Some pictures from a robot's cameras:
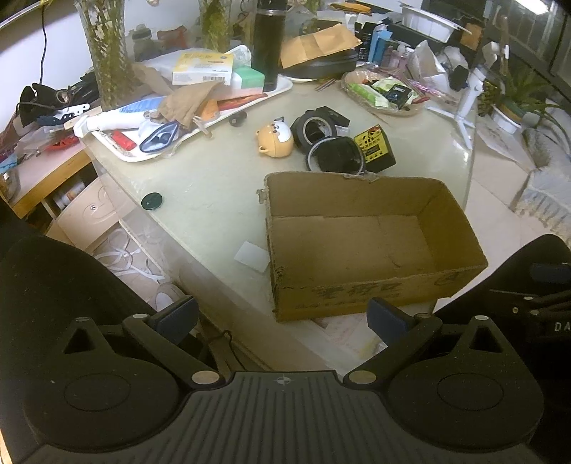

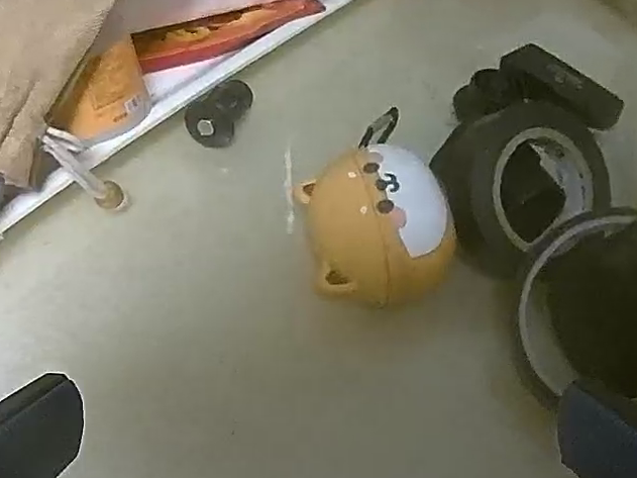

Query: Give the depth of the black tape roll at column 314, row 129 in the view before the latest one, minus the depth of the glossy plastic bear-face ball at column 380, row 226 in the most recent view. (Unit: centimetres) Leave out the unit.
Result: 13.2
